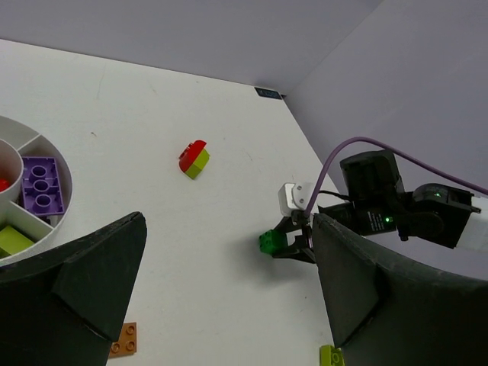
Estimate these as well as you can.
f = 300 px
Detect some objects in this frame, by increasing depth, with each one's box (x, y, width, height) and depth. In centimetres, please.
purple toy block: [22, 156, 43, 61]; 29.4 cm
white divided tray: [0, 116, 72, 150]; 29.4 cm
red and green block: [179, 140, 31, 39]; 50.0 cm
black rectangular object: [255, 87, 27, 13]; 84.3 cm

